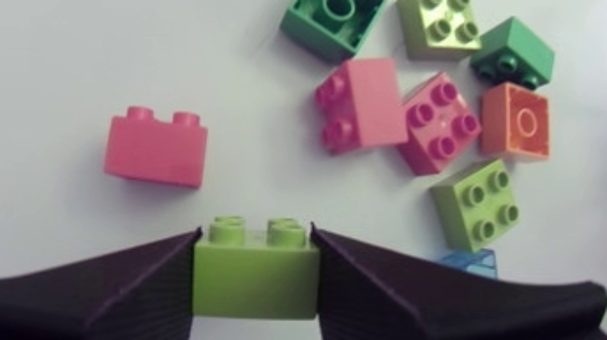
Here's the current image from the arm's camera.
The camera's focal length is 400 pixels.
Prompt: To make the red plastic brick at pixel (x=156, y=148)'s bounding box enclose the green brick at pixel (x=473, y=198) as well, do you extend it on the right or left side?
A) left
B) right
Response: B

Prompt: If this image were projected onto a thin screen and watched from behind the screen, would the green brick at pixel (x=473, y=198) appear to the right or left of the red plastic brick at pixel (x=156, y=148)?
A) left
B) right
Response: A

